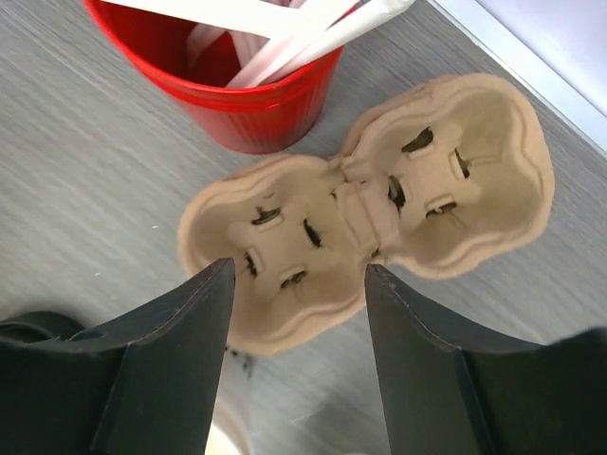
Query: The brown cardboard cup carrier near x=379, y=204 is to the right of the end effector, true?
Result: yes
Query: Robot, how far forward along the gripper's pointing direction is the brown cardboard cup carrier near x=379, y=204 from your fingertips? (in cm) Use a full sentence.
Result: In the gripper's forward direction, the gap from the tips to the brown cardboard cup carrier near x=379, y=204 measures 6.6 centimeters.
